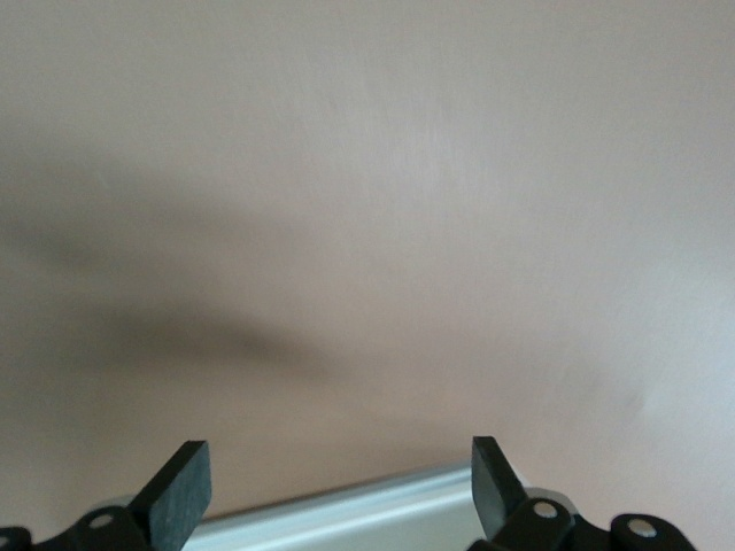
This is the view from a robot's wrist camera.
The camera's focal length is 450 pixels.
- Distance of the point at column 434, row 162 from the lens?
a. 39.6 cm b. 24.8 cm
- b
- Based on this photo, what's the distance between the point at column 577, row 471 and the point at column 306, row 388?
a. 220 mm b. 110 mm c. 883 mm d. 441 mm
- a
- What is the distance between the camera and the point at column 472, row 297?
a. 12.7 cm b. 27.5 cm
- b
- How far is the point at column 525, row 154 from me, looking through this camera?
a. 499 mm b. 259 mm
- b
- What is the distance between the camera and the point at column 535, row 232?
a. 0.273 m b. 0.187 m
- a
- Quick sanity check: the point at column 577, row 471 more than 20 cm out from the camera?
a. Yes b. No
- a
